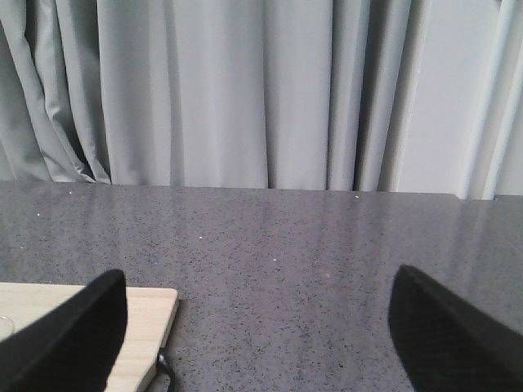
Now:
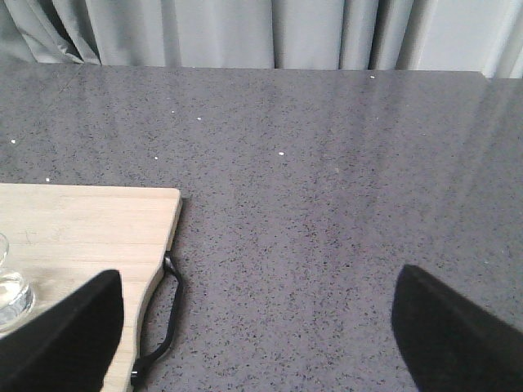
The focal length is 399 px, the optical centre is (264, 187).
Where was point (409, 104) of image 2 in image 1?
[392, 219]
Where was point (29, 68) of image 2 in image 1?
[45, 186]
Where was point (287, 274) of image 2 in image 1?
[281, 374]
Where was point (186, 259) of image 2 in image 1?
[180, 358]
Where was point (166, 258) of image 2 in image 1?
[160, 355]
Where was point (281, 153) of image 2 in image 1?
[275, 260]
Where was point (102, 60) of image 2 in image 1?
[113, 180]
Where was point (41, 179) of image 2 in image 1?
[44, 280]
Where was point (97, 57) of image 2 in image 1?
[109, 177]
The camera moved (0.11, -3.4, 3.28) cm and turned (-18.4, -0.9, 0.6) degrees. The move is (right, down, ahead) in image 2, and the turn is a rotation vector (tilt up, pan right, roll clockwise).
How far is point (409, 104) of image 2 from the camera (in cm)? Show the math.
Same point in image 1: (392, 219)
Lens distortion: small
Corrected for the turn = (392, 219) rotated by (18.4, 0.9, -0.6) degrees = (402, 87)
Shift in y = 87 - 104 = -17 px
Pixels from centre = 87 - 187 = -100 px
Depth = (focal length · move down - pixels from centre · move ahead) / shift = (399 · (-3.4) - (-100) · 3.28) / (-17) = (-1356.6 - (-328)) / (-17) = -1028.6 / (-17) = 60.5 cm
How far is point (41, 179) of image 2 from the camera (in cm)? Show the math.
Same point in image 1: (44, 280)
Lens distortion: small
Corrected for the turn = (44, 280) rotated by (18.4, 0.9, -0.6) degrees = (57, 152)
Shift in y = 152 - 179 = -27 px
Pixels from centre = 152 - 187 = -35 px
Depth = (focal length · move down - pixels from centre · move ahead) / shift = (399 · (-3.4) - (-35) · 3.28) / (-27) = (-1356.6 - (-114.8)) / (-27) = -1241.8 / (-27) = 46.0 cm
